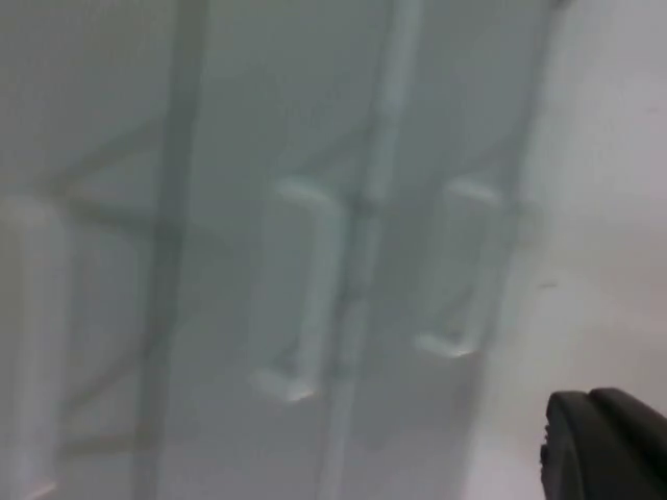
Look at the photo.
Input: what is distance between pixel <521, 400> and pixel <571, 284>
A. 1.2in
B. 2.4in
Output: B
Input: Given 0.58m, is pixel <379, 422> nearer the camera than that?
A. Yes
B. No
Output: A
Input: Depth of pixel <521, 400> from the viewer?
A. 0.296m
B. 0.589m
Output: A
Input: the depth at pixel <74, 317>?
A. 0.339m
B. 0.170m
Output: B
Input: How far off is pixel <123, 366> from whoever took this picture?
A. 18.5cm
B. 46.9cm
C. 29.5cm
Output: A
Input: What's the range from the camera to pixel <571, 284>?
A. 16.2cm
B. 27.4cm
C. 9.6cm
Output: B
